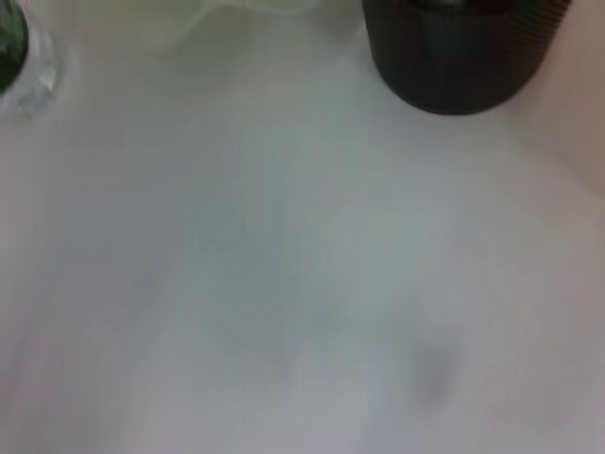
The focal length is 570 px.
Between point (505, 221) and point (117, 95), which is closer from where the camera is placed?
point (505, 221)

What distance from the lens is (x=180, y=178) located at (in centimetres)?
28.4

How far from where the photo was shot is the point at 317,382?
10.27 inches

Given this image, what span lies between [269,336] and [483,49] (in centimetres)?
15.4

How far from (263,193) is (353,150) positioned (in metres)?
0.05

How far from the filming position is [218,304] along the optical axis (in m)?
0.27

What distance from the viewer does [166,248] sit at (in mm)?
282

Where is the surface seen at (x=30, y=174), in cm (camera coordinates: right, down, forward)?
(-14.5, -2.8, 30.1)

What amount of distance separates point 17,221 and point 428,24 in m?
0.23

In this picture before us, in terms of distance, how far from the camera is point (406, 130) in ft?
0.87

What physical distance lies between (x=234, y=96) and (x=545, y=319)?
6.91 inches

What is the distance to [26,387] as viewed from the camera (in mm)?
289

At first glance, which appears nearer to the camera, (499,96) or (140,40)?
(499,96)

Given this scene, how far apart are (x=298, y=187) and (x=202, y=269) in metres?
0.06

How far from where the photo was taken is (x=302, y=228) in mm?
269

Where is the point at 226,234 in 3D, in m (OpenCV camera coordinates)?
(-0.040, 0.003, 0.277)

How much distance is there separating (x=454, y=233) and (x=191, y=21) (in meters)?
0.17

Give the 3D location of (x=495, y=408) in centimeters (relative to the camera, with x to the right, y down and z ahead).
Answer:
(7.9, 7.6, 24.5)

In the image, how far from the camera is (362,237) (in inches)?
10.37

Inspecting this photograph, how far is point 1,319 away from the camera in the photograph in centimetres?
29.6

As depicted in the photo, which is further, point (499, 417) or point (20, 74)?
point (20, 74)
